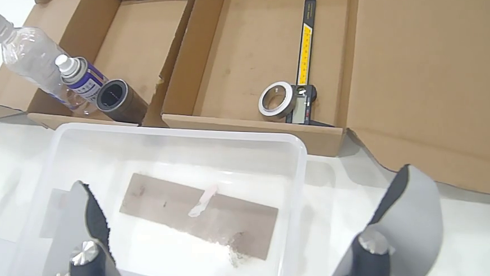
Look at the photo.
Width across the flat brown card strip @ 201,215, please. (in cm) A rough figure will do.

About 6 cm.

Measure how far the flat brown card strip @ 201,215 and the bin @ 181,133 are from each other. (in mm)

About 111 mm.

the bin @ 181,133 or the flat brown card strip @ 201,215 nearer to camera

The bin.

